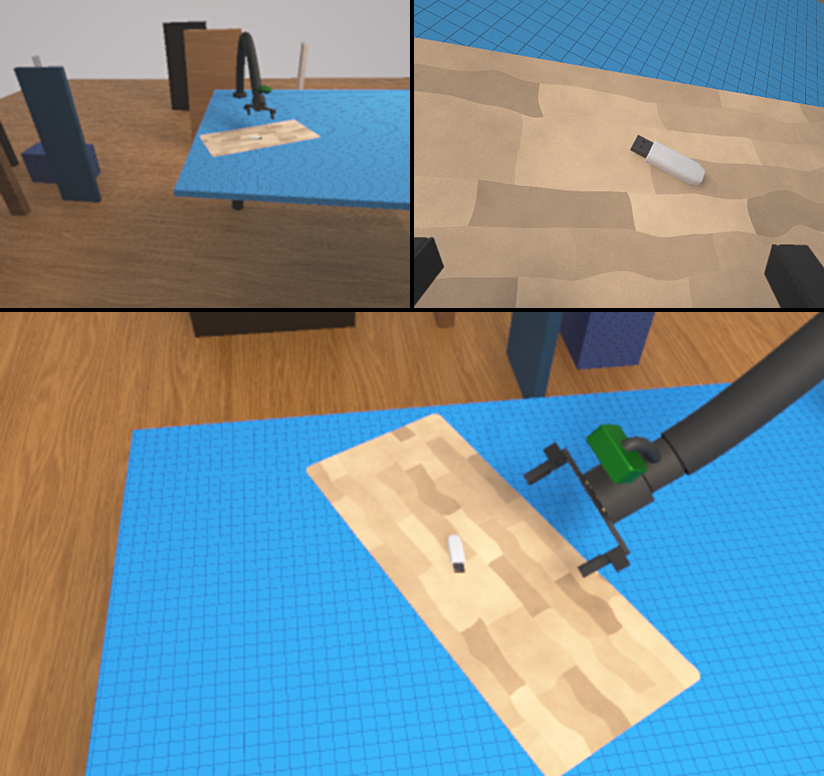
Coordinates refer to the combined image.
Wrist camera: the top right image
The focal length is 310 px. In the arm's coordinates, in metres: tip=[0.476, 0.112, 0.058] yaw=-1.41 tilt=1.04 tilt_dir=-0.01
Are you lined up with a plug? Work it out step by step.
Plug: pixel (669, 161)
Where the gripper would land, going straight down: (575, 290)
Error right in the image ≈ 0.051 m
Error up in the image ≈ 0.082 m
Image right, in the arm's axes = (cos(yaw), sin(yaw)) = (cos(-1.41), sin(-1.41)) = (0.160, -0.987)
Image up, in the arm's axes = (-sin(yaw), cos(yaw)) = (0.987, 0.160)
Move = error right × image right + error up × image up = 0.051 × (0.160, -0.987) + 0.082 × (0.987, 0.160) = (0.089, -0.037) m
Goal = tip + move = (0.476, 0.112) + (0.089, -0.037) = (0.565, 0.075) m
Length of the move = √(0.089² + (-0.037)²) = 0.096 m
Lined up (within 0.02 m)? 0.096 ≥ 0.02, so no
